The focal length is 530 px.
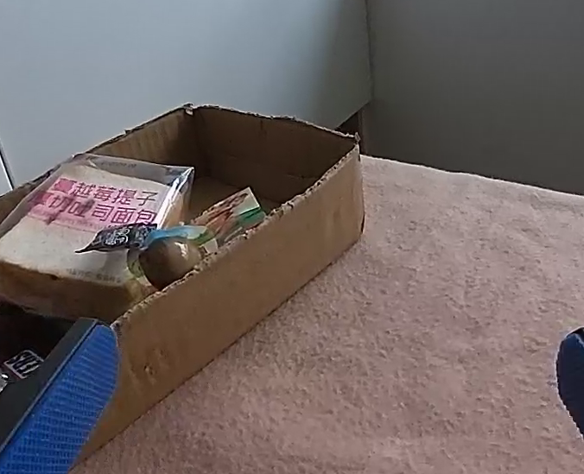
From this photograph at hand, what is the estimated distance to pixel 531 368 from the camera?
0.751 ft

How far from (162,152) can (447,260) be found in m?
0.223

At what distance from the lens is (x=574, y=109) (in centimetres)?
68.3

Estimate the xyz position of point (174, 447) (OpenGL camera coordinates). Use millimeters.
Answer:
(-52, -93, -218)

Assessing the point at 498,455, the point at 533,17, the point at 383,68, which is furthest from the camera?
the point at 383,68

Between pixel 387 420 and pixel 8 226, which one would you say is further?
pixel 8 226

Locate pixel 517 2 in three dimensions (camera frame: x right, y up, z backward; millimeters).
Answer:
(315, 326, -649)

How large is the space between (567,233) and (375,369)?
0.518ft

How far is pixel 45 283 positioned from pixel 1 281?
0.086ft

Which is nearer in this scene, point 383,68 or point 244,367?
point 244,367

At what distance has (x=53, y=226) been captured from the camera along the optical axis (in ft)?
0.840

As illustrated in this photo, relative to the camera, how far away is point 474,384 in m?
0.229

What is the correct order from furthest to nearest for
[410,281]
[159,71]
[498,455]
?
[159,71], [410,281], [498,455]

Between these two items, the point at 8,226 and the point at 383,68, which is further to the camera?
the point at 383,68

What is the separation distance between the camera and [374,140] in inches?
35.82

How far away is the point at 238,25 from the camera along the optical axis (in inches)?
22.00

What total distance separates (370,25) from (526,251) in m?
0.610

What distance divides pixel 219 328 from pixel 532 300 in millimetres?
164

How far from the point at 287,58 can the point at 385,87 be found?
0.825ft

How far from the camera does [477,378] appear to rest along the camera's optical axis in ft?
0.758

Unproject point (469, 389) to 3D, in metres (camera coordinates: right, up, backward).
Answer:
(0.079, -0.071, -0.228)

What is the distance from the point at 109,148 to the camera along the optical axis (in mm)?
359

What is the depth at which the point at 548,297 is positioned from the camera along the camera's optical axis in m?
0.264
